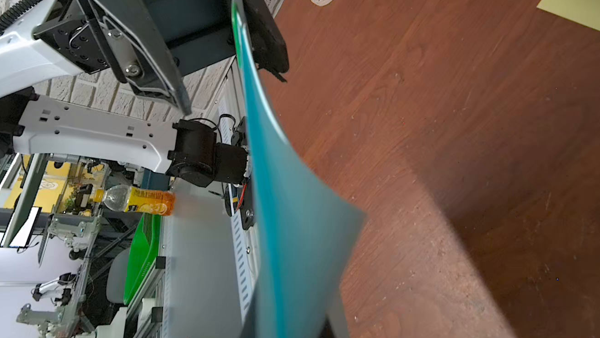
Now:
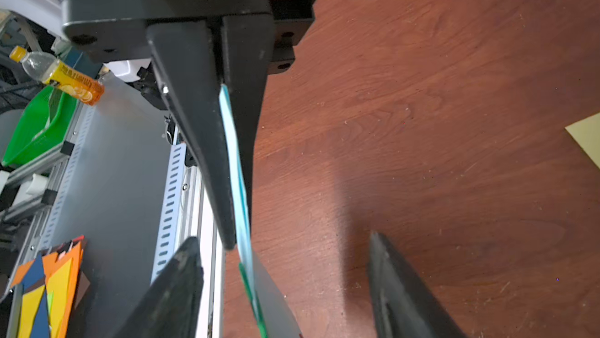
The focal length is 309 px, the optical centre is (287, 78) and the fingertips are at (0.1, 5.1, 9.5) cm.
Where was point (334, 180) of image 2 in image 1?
[361, 176]
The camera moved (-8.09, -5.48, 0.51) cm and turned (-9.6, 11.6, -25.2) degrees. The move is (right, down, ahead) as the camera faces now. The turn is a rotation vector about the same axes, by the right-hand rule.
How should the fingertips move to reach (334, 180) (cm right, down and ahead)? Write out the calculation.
Match in image 1: (361, 176)
Lens distortion: small
With the camera's turn undone = (361, 176) rotated by (9.6, -11.6, 25.2) degrees = (262, 129)
Disparity in x = 262 − 334 = -72 px
Pixels from centre = 262 − 287 = -25 px
Depth = (focal length × move right − pixels from centre × move ahead) / disparity = (309 × (-8.09) − (-25) × 0.51) / (-72) = (-2499.81 − (-12.75)) / (-72) = -2487.06 / (-72) = 34.5 cm
Right of the camera ≈ 5.3 cm
Down from the camera ≈ 10.7 cm
From the fingertips = (right, down, depth) − fingertips = (5.3, 10.7, 34.5) − (0.1, 5.1, 9.5) = (5.2, 5.6, 25.0) cm
Between the fingers? no
